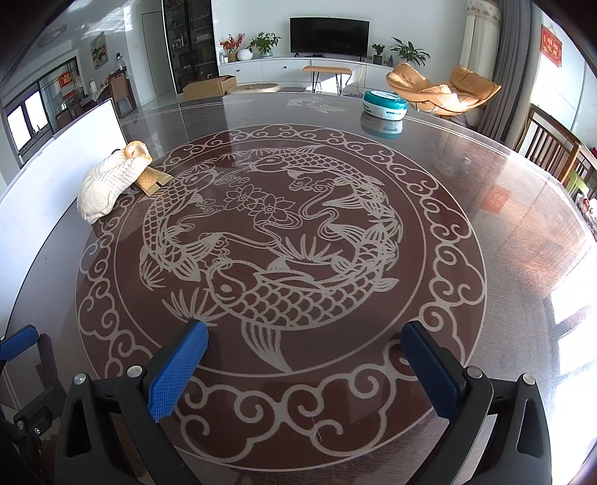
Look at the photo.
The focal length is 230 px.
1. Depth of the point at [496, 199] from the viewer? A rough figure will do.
about 0.19 m
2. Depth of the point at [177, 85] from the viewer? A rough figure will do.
about 2.31 m
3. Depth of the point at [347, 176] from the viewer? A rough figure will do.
about 0.20 m
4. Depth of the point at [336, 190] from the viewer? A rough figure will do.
about 0.18 m
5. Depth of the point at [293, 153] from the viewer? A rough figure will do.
about 0.22 m
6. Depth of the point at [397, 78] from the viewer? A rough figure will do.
about 1.26 m
